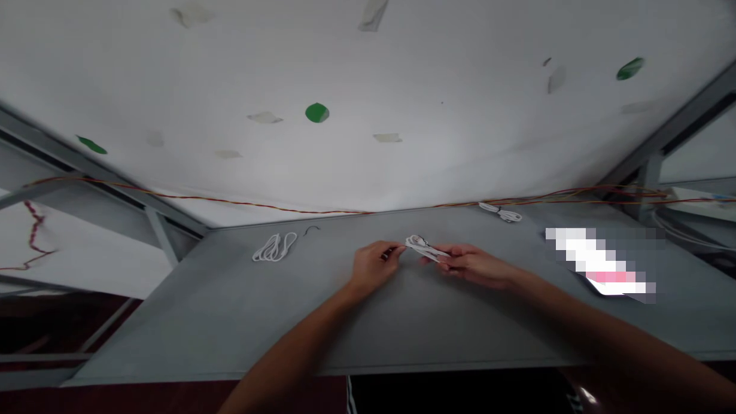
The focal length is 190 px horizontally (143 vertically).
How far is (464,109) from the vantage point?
365mm

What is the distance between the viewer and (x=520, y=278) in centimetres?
26.1

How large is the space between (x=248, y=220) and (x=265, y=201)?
0.380 feet

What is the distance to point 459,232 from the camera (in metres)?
0.448

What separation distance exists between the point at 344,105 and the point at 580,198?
671 mm

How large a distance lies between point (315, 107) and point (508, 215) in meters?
0.514

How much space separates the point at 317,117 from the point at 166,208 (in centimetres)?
54.0

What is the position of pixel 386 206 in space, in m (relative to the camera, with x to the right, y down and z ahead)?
(0.055, -0.001, 0.544)

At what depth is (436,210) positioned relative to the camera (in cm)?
52.4

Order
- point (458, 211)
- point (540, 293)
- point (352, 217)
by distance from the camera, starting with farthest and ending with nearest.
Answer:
point (352, 217)
point (458, 211)
point (540, 293)

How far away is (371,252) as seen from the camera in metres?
0.332

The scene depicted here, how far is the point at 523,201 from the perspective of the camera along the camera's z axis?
469 millimetres

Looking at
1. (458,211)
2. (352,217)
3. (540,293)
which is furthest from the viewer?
(352,217)

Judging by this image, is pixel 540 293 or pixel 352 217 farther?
pixel 352 217

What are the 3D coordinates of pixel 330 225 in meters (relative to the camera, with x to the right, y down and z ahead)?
(-0.103, 0.069, 0.550)

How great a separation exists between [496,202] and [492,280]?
312 millimetres

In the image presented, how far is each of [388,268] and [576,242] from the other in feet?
1.830

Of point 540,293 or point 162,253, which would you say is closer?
point 540,293

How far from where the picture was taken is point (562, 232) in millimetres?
492

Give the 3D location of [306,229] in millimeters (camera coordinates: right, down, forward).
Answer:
(-169, 85, 552)

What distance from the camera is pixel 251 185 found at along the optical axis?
0.521 m

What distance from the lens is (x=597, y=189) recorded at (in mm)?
469

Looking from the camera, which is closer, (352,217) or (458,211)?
(458,211)
